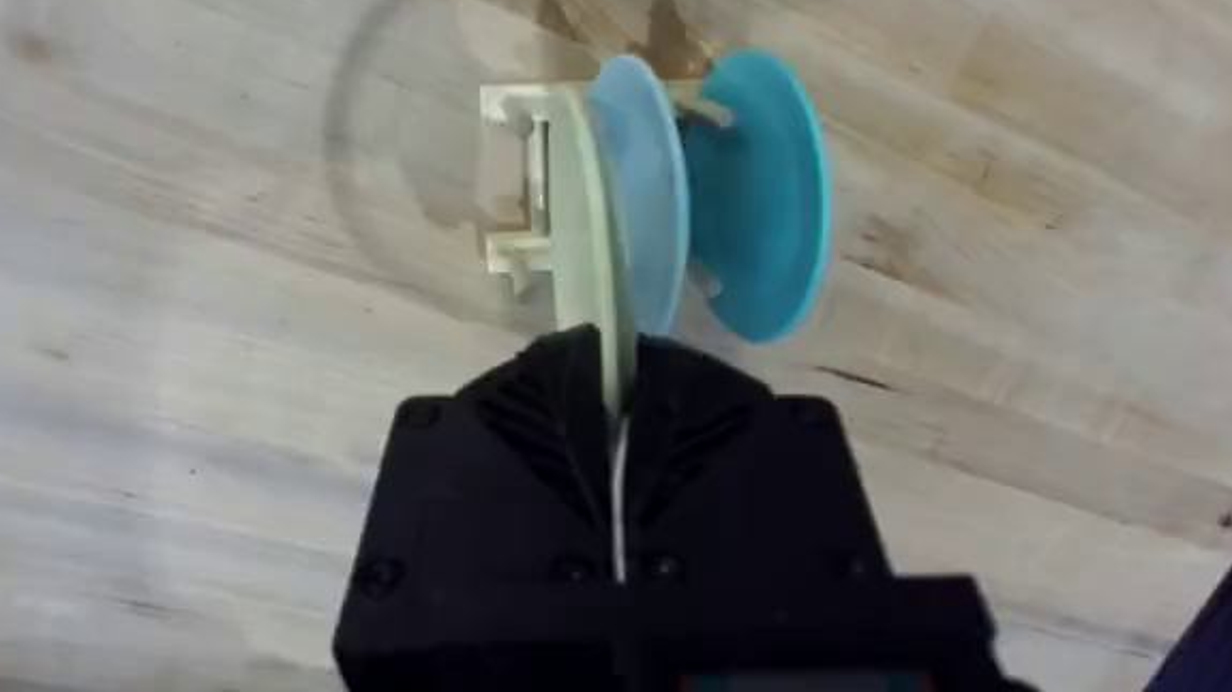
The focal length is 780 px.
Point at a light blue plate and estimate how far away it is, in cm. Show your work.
Location: (630, 103)
Edges: (621, 56), (674, 311)
Apparent size = √((674 − 621)² + (311 − 56)²) = 260 px
Physical size ≈ 9.6 cm
Distance = focal length × physical size ÷ apparent size = 780 × 9.6 ÷ 260 = 28.8 cm
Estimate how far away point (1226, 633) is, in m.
0.879
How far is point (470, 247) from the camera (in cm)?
36.5
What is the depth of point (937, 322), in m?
0.426
